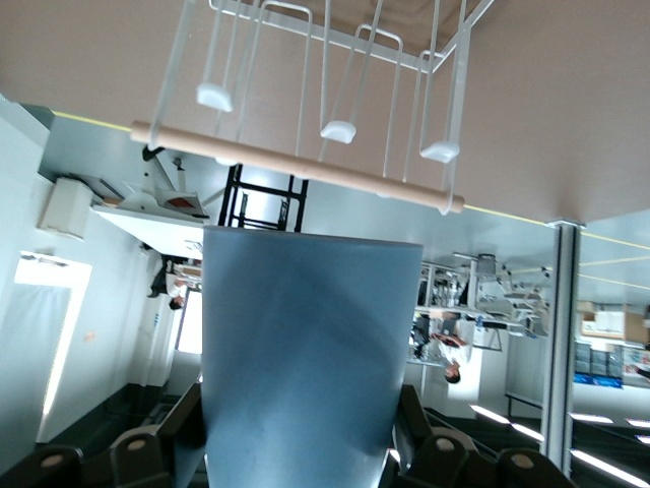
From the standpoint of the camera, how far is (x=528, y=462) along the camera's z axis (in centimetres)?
9.9

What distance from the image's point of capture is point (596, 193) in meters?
0.675

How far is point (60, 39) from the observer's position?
456mm

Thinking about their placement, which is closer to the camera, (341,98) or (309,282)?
(309,282)

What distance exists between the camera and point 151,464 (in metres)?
0.096

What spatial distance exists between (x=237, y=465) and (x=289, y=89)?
0.459 meters

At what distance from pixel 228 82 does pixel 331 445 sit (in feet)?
1.597

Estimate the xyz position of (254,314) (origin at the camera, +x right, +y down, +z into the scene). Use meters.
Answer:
(-0.020, 0.018, 0.107)

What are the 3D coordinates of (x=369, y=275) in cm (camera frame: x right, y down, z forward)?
(1.1, 0.7, 10.7)

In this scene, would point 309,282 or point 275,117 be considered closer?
point 309,282

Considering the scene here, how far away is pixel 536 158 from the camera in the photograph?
57.4 centimetres

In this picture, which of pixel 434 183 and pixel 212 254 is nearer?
pixel 212 254

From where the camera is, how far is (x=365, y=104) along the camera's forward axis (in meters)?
0.500

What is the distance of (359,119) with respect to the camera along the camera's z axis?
541 mm

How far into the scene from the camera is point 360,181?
0.293 meters

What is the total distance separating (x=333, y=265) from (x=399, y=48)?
1.135ft

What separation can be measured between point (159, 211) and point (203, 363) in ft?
5.983

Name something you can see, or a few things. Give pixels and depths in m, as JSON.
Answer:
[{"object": "cup", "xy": [306, 350], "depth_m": 0.108}]
